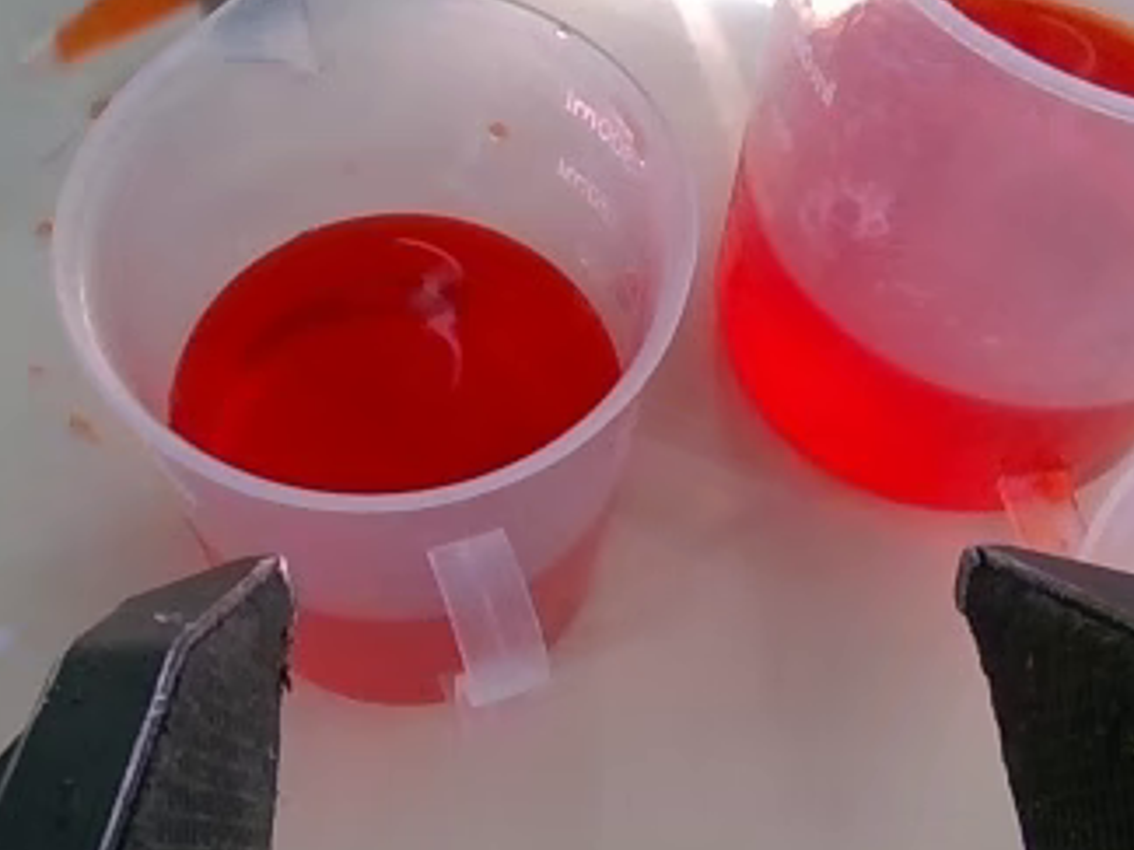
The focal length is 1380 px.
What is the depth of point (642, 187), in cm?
18.8
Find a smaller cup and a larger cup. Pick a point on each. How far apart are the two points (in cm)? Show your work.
Smaller cup: at (334, 99), depth ≈ 19.4 cm
Larger cup: at (988, 309), depth ≈ 19.5 cm
Gap across the image ≈ 9.7 cm
Depth gap = 19.5 − 19.4 = 0.1 cm
Straight-line distance = √(gap across the image² + depth gap²) = √(9.7² + 0.1²) = 9.7 cm
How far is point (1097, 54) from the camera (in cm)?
22.6
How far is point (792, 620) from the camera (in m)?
0.234
